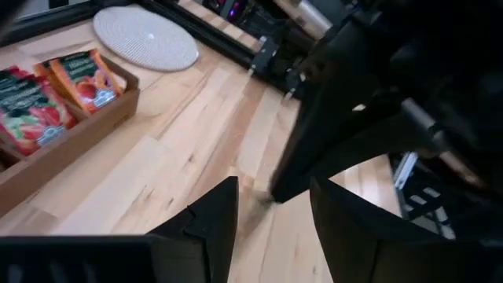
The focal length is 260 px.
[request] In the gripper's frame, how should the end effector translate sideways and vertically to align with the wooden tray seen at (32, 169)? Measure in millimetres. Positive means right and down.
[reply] -218, 47
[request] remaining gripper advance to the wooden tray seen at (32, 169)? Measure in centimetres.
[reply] 11.7
